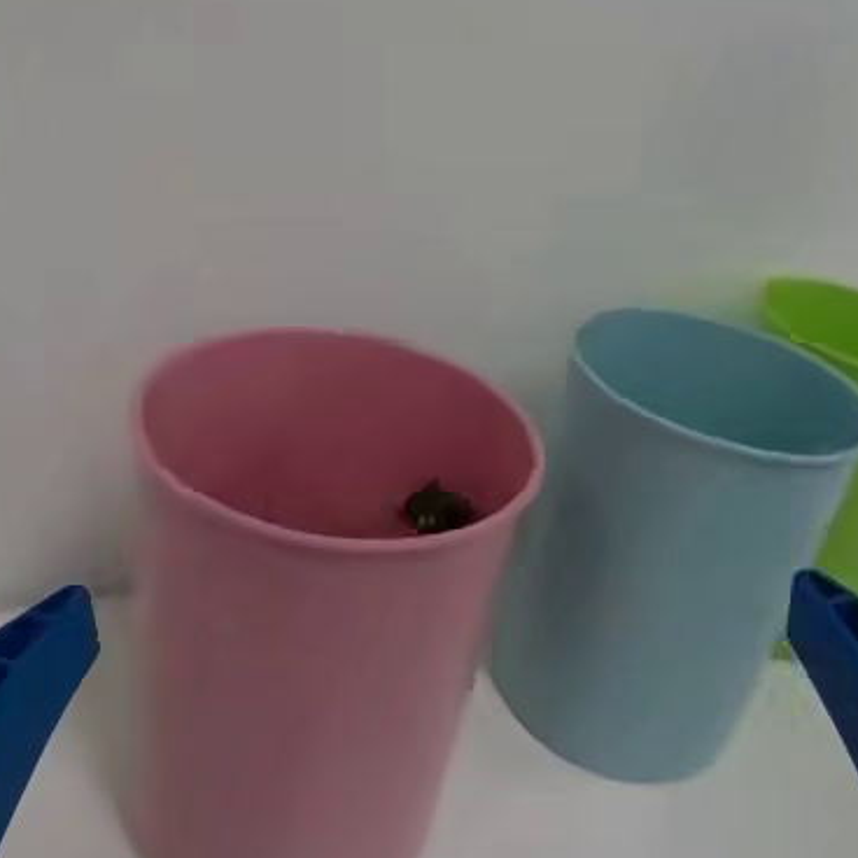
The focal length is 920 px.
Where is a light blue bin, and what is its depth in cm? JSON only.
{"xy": [681, 495], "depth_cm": 42.8}
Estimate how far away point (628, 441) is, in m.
0.435
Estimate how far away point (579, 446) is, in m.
0.466
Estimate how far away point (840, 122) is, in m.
0.626
